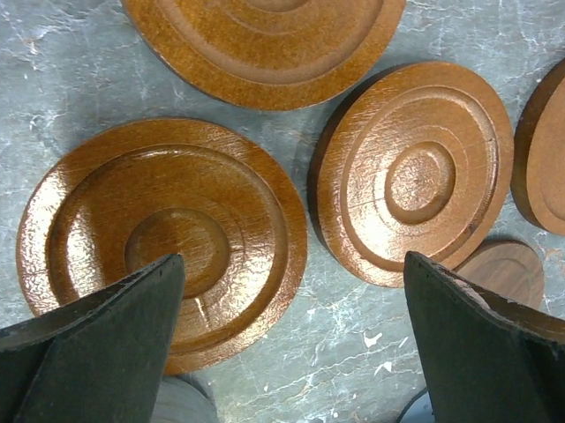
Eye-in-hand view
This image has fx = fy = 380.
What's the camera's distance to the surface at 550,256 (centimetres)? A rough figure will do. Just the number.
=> 24
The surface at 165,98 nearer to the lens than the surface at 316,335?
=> yes
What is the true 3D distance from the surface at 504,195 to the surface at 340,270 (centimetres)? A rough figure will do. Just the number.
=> 10
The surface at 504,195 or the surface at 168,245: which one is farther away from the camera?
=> surface at 504,195
